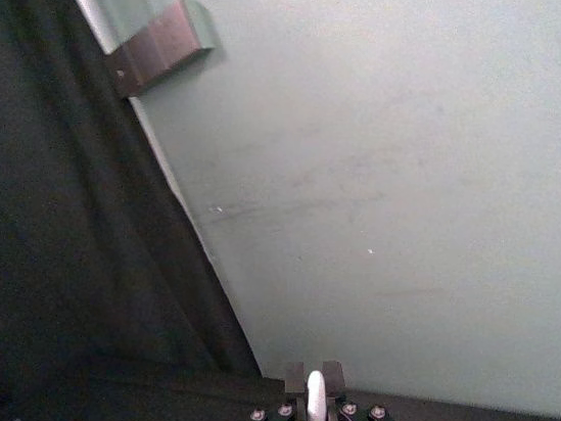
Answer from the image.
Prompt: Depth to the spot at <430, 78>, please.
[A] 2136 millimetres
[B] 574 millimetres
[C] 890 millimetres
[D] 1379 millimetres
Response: B

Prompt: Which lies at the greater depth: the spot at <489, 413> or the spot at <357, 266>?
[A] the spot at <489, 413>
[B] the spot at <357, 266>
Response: B

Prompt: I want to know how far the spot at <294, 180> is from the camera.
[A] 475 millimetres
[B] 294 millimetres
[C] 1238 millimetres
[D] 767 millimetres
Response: D

